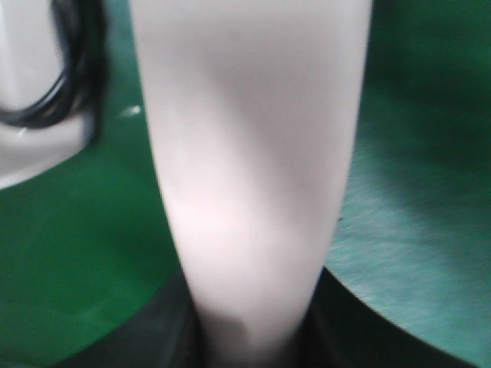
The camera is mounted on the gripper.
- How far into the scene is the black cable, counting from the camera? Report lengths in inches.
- 5 inches
